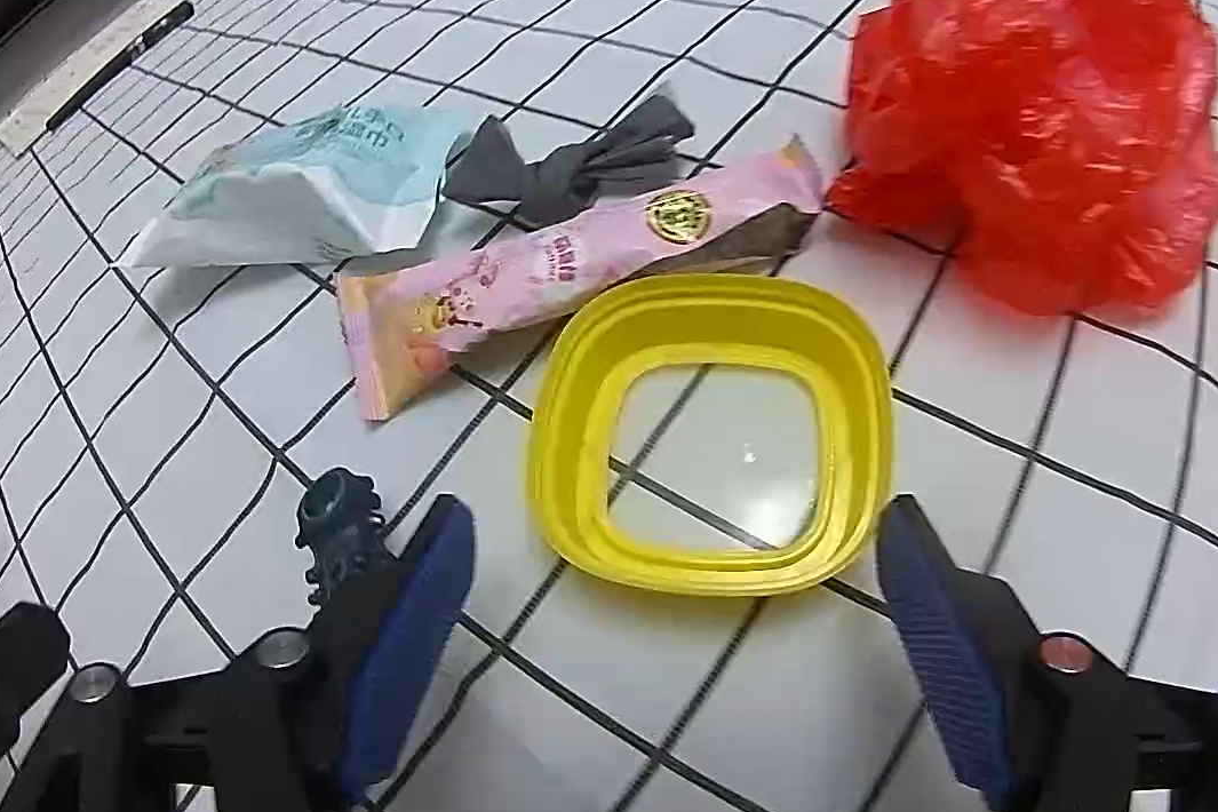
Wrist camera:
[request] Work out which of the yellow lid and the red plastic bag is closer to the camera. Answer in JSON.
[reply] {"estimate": "red plastic bag"}
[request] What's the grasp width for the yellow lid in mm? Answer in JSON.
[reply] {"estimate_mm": 77}
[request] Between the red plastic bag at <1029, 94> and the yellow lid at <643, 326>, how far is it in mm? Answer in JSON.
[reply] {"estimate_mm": 102}
